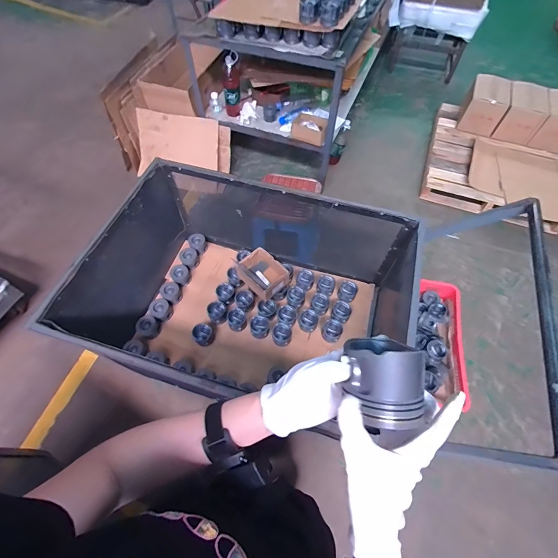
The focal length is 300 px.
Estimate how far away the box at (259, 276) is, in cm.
143.8
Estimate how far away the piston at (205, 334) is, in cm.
136.0
